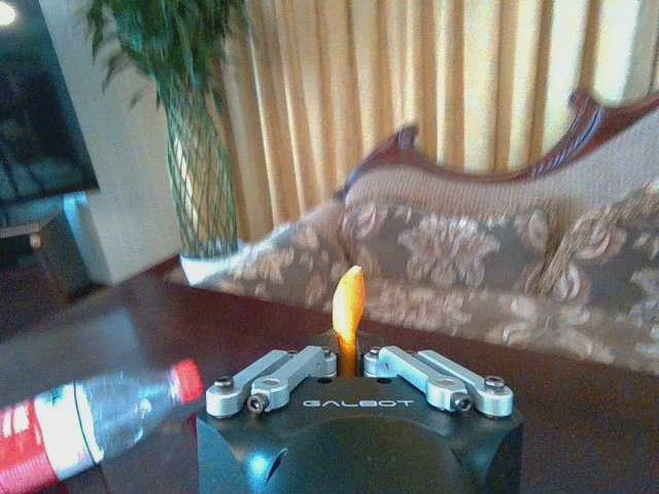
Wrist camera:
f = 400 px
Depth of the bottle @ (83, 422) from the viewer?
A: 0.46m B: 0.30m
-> B
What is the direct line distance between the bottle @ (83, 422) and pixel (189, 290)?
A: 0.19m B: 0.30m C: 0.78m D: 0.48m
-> B
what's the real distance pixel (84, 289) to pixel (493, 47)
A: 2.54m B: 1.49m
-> A
